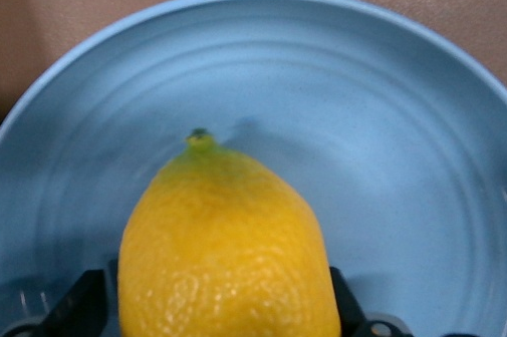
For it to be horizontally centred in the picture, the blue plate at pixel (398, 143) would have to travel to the left.
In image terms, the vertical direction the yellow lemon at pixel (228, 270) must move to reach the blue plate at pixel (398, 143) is up.
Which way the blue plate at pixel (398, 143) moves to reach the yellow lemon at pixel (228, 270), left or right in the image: left.
